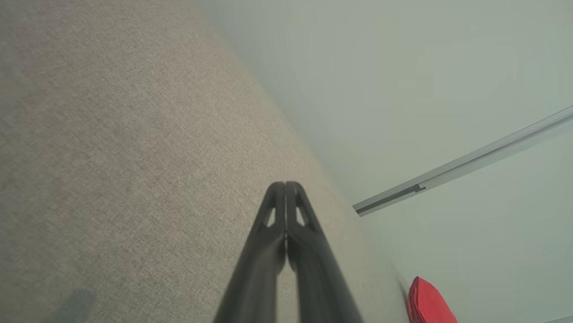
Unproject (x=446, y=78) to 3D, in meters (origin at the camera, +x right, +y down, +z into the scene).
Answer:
(0.424, -0.220, 0.724)

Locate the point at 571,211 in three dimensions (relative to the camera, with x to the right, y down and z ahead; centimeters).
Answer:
(95.1, 16.5, 86.7)

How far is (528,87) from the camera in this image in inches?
28.09

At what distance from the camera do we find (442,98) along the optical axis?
750 mm

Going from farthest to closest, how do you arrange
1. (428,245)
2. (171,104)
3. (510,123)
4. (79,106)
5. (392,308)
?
(428,245), (510,123), (392,308), (171,104), (79,106)

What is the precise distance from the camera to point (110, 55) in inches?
8.82

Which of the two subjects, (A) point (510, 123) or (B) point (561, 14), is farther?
(A) point (510, 123)

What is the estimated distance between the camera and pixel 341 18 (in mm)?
676

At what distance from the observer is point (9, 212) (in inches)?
5.22

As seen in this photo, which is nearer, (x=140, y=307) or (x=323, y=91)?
(x=140, y=307)

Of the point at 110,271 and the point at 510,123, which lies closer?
the point at 110,271

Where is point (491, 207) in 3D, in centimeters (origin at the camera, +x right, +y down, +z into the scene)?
(69.3, 15.4, 90.4)

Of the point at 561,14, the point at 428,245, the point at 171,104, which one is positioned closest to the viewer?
the point at 171,104

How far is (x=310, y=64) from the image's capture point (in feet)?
2.42

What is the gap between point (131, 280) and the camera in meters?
0.16

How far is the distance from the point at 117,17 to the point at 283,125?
10.62 inches

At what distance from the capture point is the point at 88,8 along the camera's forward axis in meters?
0.23

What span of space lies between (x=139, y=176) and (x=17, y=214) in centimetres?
7.0

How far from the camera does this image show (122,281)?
159mm

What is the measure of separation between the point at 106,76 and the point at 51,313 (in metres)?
0.16

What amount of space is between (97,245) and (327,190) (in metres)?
0.36

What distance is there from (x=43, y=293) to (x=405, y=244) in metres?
1.09

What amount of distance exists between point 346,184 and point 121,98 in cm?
78.8
